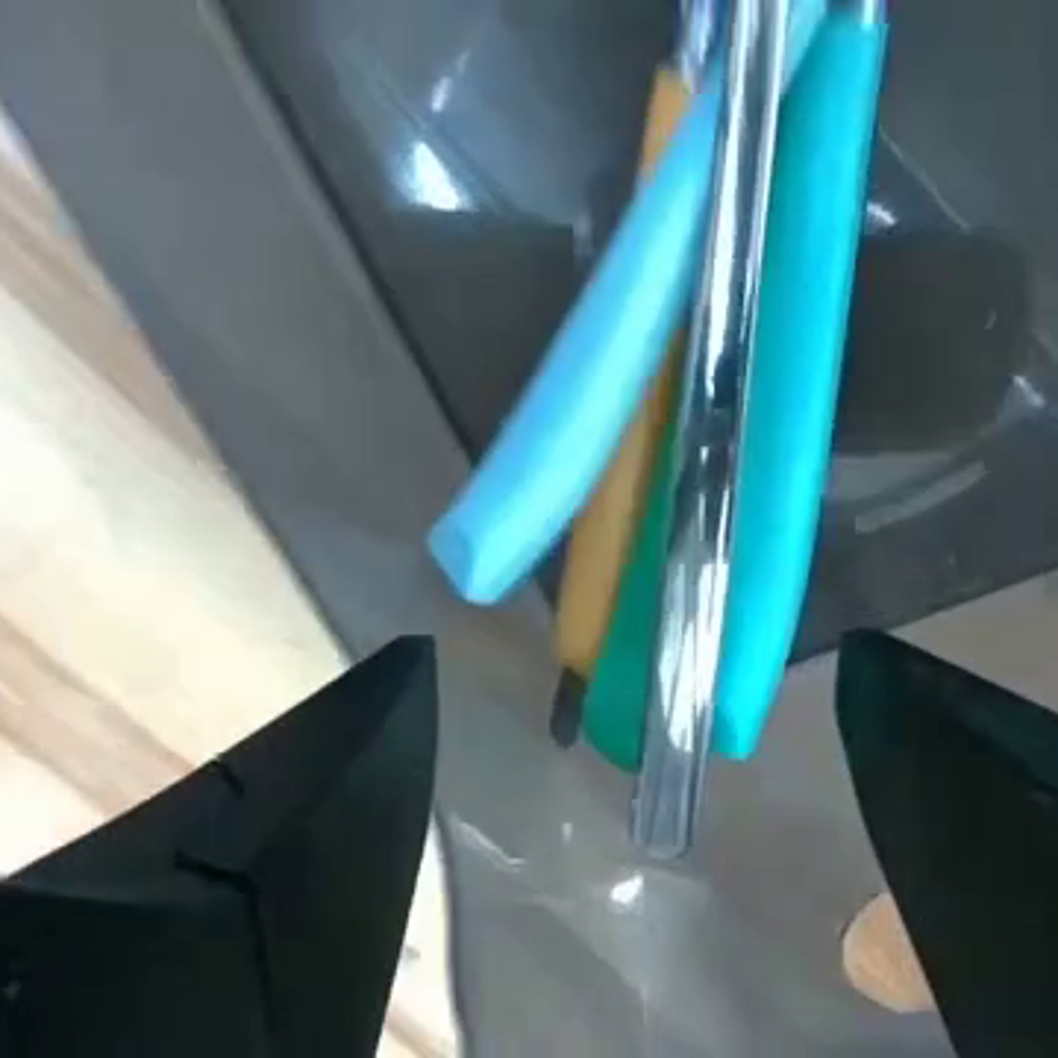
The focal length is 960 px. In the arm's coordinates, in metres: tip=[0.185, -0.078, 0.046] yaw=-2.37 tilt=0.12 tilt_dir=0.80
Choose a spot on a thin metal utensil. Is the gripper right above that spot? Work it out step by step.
Thin metal utensil: at (706, 427)
Going straight down, the gripper lands at: (665, 618)
Error right in the picture ≈ 0.005 m
Error up in the picture ≈ 0.025 m
Picture right, in the arm's axes = (cos(yaw), sin(yaw)) = (cos(-2.37), sin(-2.37)) = (-0.717, -0.697)
Picture up, in the arm's axes = (-sin(yaw), cos(yaw)) = (0.697, -0.717)
Move = error right * picture right + error up * picture up = 0.005 * (-0.717, -0.697) + 0.025 * (0.697, -0.717) = (0.014, -0.021) m
New position = tip + move = (0.185, -0.078) + (0.014, -0.021) = (0.199, -0.099) m
Length of the move = sqrt(0.014^2 + (-0.021)^2) = 0.025 m
Lined up (within 0.02 m)? 0.025 >= 0.02, so no
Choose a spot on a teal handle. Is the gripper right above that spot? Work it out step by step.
Teal handle: at (818, 192)
Going straight down, the gripper lands at: (665, 618)
Error right in the picture ≈ 0.016 m
Error up in the picture ≈ 0.053 m
Picture right, in the arm's axes = (cos(yaw), sin(yaw)) = (cos(-2.37), sin(-2.37)) = (-0.717, -0.697)
Picture up, in the arm's axes = (-sin(yaw), cos(yaw)) = (0.697, -0.717)
Move = error right * picture right + error up * picture up = 0.016 * (-0.717, -0.697) + 0.053 * (0.697, -0.717) = (0.025, -0.049) m
New position = tip + move = (0.185, -0.078) + (0.025, -0.049) = (0.210, -0.127) m
Length of the move = sqrt(0.025^2 + (-0.049)^2) = 0.055 m
Lined up (within 0.02 m)? 0.055 >= 0.02, so no
